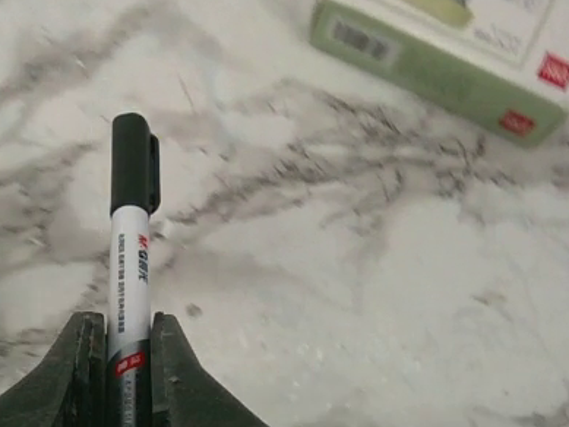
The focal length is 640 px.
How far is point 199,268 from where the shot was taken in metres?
0.263

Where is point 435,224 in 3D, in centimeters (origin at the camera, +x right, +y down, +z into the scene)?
(6.2, 0.5, 29.0)

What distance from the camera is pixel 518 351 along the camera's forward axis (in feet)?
0.910

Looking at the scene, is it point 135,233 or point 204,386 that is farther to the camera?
point 135,233

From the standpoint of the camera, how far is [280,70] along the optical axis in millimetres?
303

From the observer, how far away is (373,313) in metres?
0.271

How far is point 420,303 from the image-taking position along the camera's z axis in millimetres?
276

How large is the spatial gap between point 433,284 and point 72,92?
6.99 inches

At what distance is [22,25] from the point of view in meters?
0.286

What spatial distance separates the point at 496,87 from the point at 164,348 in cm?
22.0

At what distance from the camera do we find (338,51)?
1.005ft

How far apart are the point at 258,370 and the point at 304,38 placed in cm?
15.7

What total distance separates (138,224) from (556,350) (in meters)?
0.197

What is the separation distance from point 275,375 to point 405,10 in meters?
0.160

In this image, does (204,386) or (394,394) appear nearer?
(204,386)

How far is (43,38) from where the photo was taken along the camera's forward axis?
28.5 centimetres

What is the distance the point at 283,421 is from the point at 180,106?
0.469 feet

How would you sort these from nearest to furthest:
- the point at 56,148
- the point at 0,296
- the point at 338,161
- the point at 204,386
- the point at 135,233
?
the point at 204,386, the point at 135,233, the point at 0,296, the point at 56,148, the point at 338,161

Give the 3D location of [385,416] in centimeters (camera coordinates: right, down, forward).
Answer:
(3.8, 7.9, 25.7)

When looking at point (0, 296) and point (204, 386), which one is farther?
point (0, 296)

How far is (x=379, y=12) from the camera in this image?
28.3cm

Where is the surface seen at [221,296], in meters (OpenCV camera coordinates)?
(-0.026, 0.034, 0.260)

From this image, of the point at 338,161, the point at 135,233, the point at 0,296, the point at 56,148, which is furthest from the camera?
the point at 338,161
